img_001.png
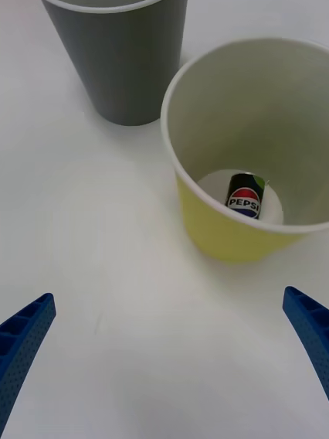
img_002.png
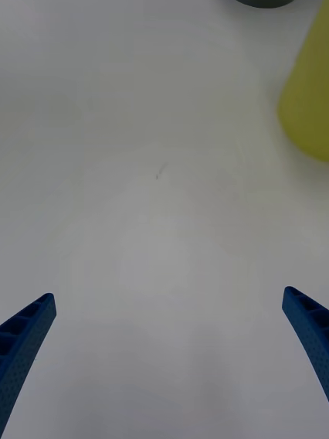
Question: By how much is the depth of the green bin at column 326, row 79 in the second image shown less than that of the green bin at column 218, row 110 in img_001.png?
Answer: 49 millimeters.

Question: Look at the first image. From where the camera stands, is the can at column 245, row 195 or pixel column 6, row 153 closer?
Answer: The can at column 245, row 195.

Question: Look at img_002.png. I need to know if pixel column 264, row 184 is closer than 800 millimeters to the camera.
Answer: Yes.

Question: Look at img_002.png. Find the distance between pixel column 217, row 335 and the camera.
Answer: 337 millimeters.

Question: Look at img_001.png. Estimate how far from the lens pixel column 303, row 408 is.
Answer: 380 millimeters.

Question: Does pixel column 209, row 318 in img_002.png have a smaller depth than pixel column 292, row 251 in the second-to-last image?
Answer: Yes.

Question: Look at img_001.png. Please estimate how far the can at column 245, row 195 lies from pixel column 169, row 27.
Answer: 231 millimeters.

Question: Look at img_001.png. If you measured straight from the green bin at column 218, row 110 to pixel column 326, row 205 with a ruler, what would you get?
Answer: 168 millimeters.

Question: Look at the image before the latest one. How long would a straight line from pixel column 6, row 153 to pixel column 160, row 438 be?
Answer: 489 millimeters.

